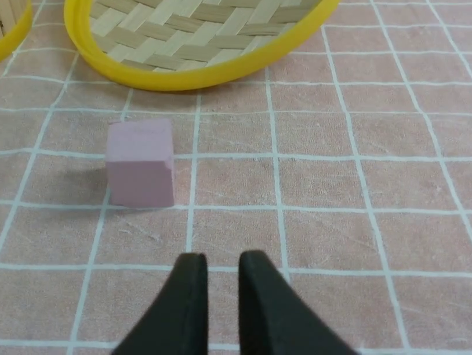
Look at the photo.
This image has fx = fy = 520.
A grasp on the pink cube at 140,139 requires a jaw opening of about 4 cm.
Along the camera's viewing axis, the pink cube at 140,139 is 29 cm out.
